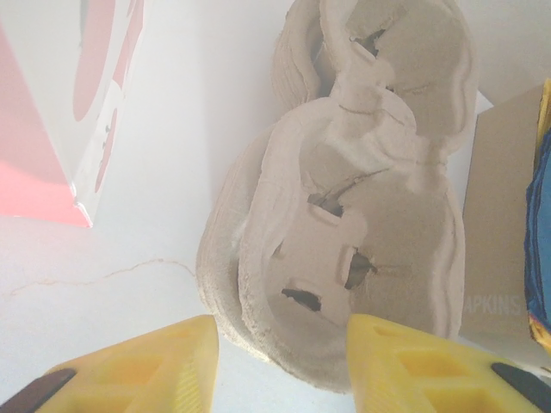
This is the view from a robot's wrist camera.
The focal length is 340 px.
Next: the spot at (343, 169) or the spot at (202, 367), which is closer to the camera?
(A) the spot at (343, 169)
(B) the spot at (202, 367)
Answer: (B) the spot at (202, 367)
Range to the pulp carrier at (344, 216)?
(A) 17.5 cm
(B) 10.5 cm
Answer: (A) 17.5 cm
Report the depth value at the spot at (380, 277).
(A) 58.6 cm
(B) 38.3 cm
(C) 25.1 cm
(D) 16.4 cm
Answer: (D) 16.4 cm
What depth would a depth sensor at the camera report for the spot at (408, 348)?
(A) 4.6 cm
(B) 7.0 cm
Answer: (B) 7.0 cm
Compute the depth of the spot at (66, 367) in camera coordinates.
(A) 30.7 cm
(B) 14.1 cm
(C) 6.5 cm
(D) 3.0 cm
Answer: (C) 6.5 cm
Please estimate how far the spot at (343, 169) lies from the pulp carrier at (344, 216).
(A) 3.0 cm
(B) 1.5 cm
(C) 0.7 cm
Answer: (A) 3.0 cm
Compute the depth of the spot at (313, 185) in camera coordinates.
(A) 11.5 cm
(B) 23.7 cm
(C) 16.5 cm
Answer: (C) 16.5 cm
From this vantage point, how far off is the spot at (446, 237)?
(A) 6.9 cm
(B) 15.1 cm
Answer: (B) 15.1 cm
